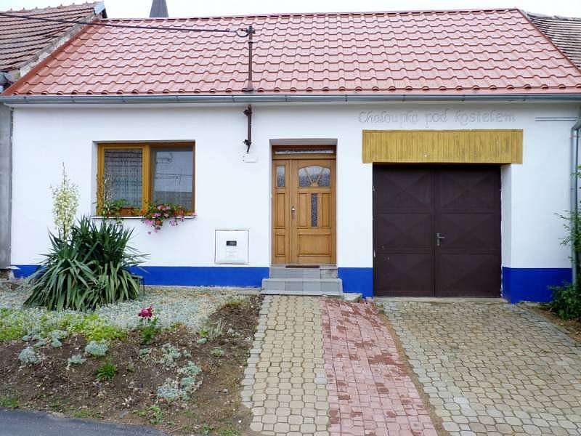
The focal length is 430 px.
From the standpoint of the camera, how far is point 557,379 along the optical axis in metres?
4.41

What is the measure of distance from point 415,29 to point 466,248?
509 centimetres

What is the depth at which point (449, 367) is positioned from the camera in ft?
15.4

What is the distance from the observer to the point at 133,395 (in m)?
3.87

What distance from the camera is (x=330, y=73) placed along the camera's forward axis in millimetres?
7770

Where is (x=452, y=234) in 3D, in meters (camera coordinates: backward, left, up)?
(-7.51, -2.82, -0.29)

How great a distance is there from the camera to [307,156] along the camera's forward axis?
7824 millimetres

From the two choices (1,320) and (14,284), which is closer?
(1,320)

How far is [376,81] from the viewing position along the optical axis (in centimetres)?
742

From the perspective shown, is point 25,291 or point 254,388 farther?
point 25,291

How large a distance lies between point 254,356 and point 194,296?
91.0 inches

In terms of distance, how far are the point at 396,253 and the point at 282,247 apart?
201 centimetres

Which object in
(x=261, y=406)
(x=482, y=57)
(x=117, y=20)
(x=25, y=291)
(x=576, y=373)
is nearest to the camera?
(x=261, y=406)

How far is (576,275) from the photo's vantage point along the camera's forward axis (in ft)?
22.3

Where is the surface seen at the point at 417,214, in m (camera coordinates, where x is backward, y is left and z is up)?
(-7.54, -2.22, 0.06)

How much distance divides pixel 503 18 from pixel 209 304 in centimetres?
896

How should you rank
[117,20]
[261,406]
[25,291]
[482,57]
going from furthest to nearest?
[117,20], [482,57], [25,291], [261,406]

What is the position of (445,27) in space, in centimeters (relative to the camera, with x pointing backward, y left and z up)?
(-945, -340, 417)

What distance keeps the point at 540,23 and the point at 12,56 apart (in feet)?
38.4

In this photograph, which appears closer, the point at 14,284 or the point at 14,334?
the point at 14,334

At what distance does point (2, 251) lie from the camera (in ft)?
24.6

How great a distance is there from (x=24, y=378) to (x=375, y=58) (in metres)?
7.51

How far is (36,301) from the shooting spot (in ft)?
19.2
